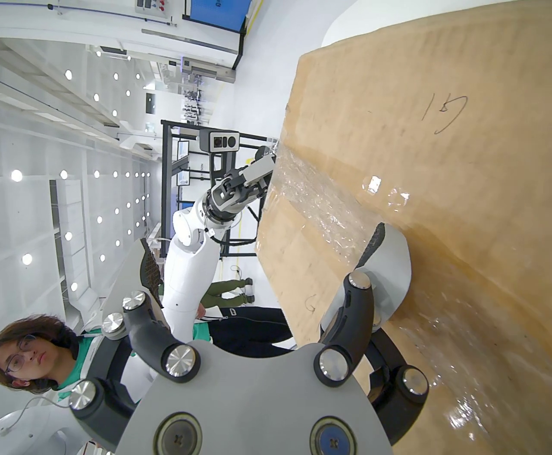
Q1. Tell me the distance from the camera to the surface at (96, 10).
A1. Along the camera's viewing axis, the surface at (96, 10) is 268.9 cm out.

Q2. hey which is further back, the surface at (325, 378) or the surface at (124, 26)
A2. In this photo, of the surface at (325, 378) and the surface at (124, 26), the more distant one is the surface at (124, 26).

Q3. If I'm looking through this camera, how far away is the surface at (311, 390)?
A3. The depth of the surface at (311, 390) is 5.5 cm.

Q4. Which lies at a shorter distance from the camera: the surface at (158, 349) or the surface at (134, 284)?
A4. Between the surface at (158, 349) and the surface at (134, 284), the one closer to the camera is the surface at (158, 349).

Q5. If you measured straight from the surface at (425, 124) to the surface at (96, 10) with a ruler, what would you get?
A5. Straight-line distance, the surface at (425, 124) to the surface at (96, 10): 473.0 cm.

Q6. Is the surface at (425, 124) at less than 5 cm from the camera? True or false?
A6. False.

